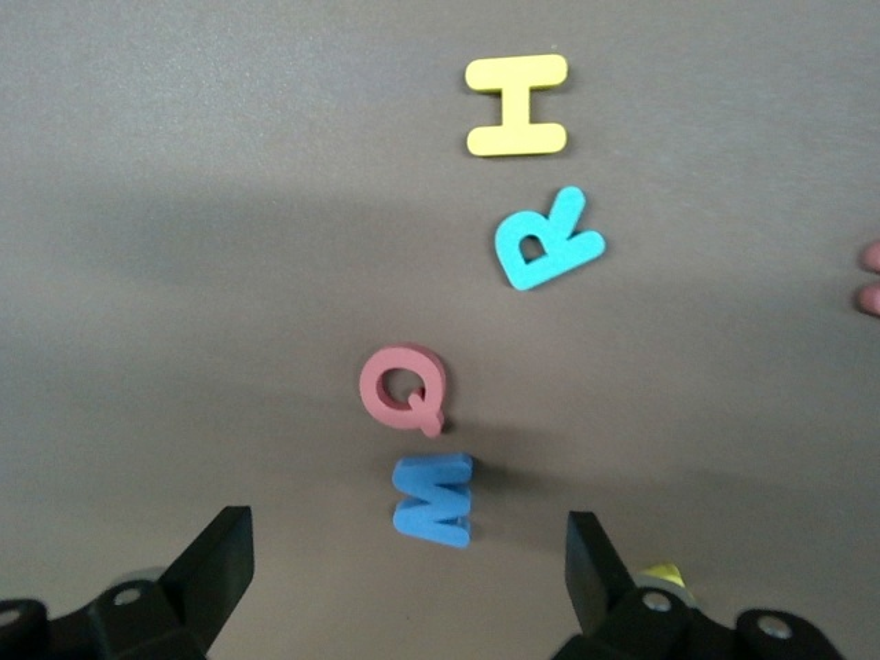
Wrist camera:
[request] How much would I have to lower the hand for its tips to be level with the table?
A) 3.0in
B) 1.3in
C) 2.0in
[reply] C
